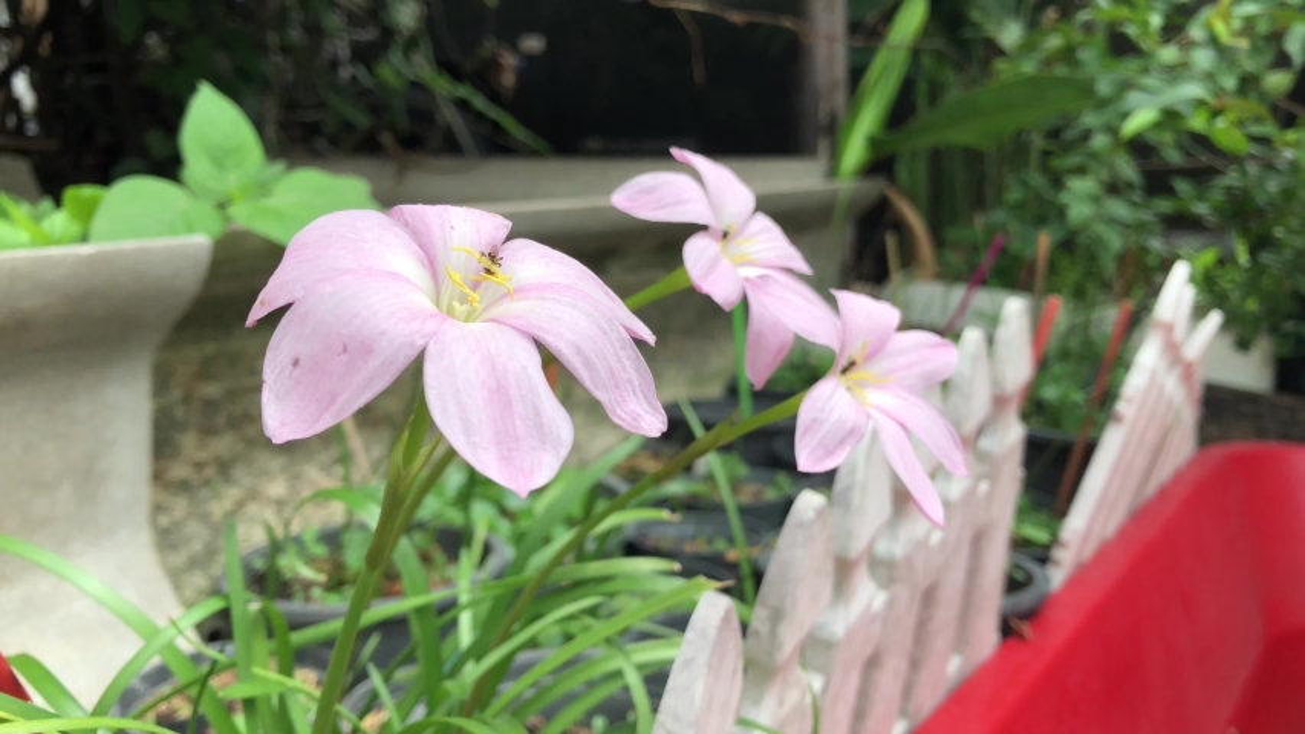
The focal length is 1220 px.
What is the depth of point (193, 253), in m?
0.434
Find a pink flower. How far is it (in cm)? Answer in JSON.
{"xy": [455, 331], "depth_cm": 24.4}
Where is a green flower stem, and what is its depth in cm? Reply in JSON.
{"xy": [626, 500], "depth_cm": 33.3}
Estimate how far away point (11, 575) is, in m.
0.418
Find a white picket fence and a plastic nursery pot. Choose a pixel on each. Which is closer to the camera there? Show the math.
White picket fence: pixel (1143, 427), depth: about 60.8 cm
Plastic nursery pot: pixel (387, 627), depth: about 48.7 cm
Compare the depths: 48.7 < 60.8
Closer to the camera: plastic nursery pot
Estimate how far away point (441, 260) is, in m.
0.272
